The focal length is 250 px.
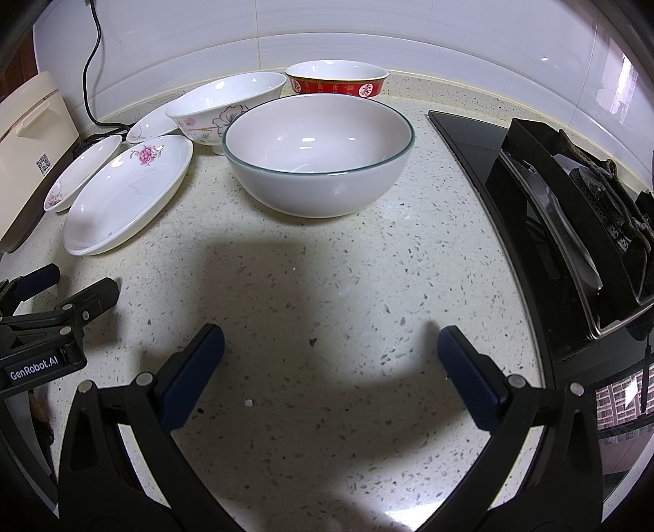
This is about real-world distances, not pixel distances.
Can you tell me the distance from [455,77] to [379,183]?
1.011ft

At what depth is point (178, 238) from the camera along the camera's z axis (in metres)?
0.148

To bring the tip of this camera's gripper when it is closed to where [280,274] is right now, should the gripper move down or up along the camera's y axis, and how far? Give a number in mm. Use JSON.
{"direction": "up", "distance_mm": 28}

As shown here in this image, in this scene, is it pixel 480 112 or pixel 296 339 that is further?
pixel 480 112

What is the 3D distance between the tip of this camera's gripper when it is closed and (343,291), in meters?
0.020

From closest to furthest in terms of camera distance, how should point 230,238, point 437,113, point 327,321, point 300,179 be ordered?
1. point 300,179
2. point 327,321
3. point 230,238
4. point 437,113

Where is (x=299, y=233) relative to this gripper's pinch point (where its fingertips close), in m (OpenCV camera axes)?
(-0.021, -0.053, 0.023)

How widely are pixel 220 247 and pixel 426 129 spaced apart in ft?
0.786

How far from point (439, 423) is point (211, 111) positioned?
22.6cm

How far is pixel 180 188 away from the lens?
6.97 inches

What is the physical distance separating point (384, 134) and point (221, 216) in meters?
0.124

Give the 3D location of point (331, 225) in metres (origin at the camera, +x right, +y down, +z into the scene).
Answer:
(0.000, -0.021, 0.156)

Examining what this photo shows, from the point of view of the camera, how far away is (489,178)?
18.0 centimetres

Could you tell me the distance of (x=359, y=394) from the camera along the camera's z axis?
100 mm

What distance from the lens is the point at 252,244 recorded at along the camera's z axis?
14.7 centimetres

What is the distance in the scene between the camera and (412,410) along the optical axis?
0.095 metres

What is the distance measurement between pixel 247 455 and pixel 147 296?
109 mm

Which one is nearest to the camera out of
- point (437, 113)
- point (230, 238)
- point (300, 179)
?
point (300, 179)

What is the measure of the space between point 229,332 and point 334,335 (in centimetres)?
5.3

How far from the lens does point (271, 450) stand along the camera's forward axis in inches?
3.28

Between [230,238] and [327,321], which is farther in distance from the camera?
[230,238]

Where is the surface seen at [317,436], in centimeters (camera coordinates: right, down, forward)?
(-0.6, 7.7, 8.9)

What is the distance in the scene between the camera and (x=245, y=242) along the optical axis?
14.7 cm

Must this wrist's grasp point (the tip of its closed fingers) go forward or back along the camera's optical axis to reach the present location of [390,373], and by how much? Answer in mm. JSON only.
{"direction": "back", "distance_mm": 23}

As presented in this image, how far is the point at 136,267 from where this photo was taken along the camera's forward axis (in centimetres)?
13.4

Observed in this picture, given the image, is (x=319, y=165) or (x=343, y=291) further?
(x=319, y=165)

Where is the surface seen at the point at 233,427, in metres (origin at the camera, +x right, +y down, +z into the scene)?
(-0.045, 0.077, 0.088)
